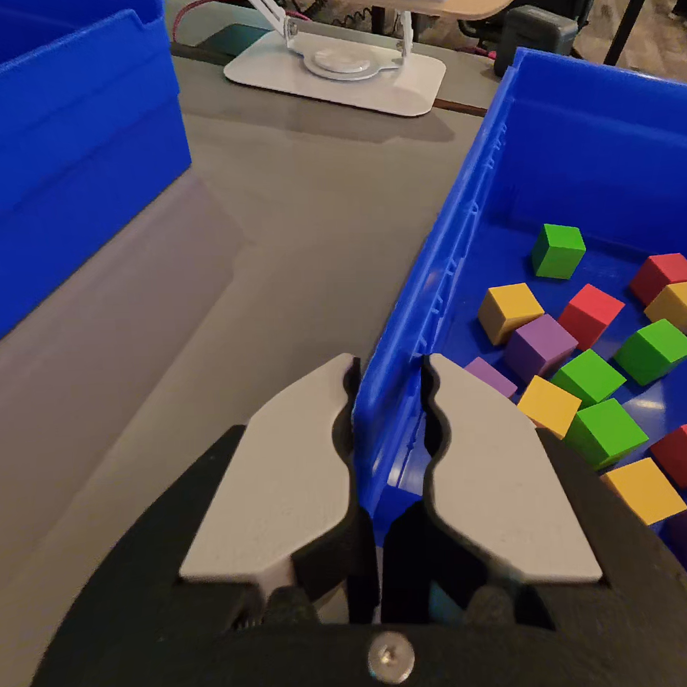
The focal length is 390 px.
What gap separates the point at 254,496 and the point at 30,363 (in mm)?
215

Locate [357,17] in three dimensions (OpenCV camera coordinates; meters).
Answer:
(0.136, -2.032, 2.762)

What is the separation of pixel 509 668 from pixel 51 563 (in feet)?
0.63

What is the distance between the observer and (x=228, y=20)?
58.6cm

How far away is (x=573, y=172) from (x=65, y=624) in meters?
0.34

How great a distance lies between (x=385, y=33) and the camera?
2.36 m

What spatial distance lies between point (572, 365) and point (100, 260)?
29.6 centimetres

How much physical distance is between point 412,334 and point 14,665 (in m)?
0.18

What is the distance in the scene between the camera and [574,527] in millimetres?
63

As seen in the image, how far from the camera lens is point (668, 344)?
19.8 centimetres

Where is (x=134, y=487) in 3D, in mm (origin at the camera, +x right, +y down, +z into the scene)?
(-93, 68, 187)

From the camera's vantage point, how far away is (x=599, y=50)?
9.049 ft

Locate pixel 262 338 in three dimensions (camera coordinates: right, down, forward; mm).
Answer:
(-44, 0, 243)

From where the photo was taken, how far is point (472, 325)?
0.799 feet

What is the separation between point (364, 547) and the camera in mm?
158

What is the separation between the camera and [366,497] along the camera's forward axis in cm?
12.2

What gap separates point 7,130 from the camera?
218 millimetres

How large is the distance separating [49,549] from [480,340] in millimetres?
233
